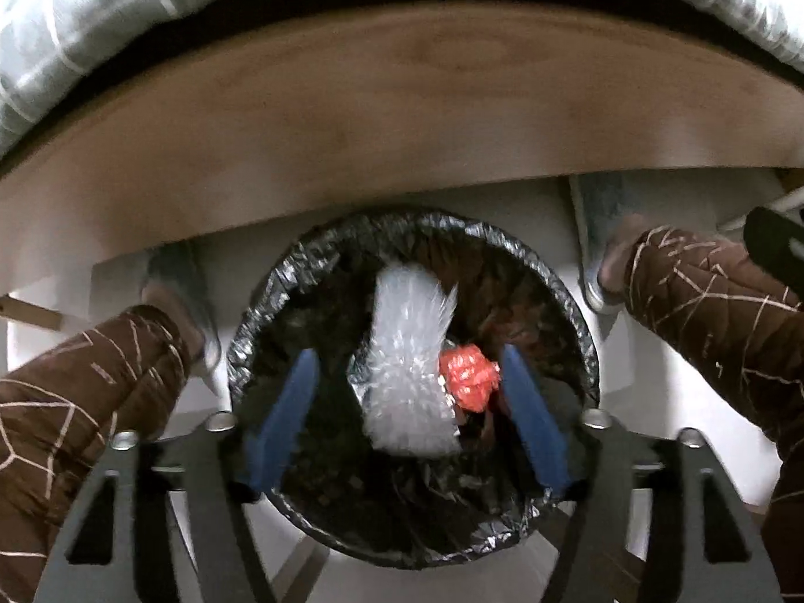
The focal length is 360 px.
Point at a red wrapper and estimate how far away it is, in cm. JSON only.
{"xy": [469, 375], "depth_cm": 41.0}
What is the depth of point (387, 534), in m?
0.22
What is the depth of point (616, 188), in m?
0.47
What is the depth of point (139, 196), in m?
0.20
